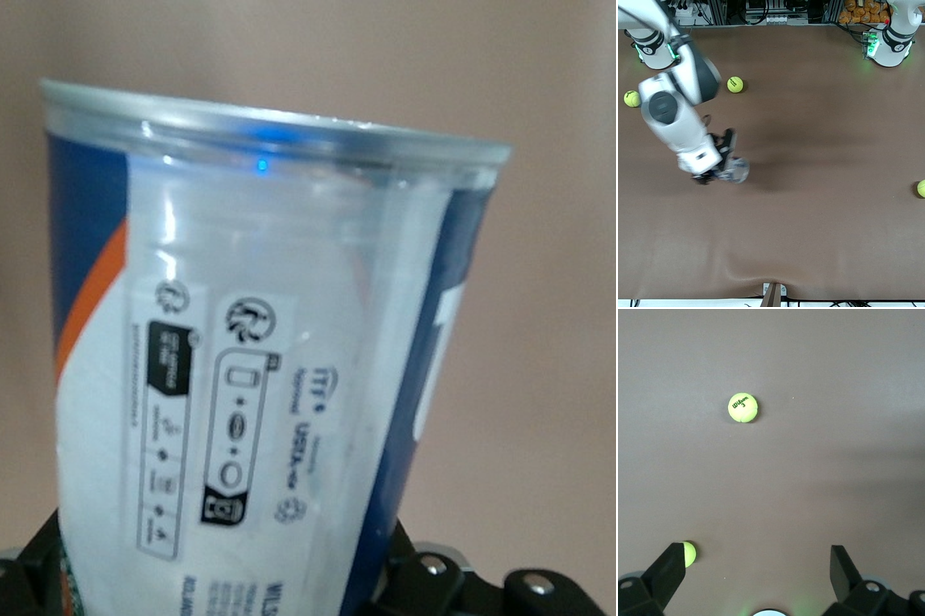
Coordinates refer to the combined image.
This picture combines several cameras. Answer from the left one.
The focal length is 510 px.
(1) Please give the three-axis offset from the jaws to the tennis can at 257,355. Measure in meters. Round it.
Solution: The fingertips need to go 0.01 m to the right, 0.06 m up and 0.08 m back.
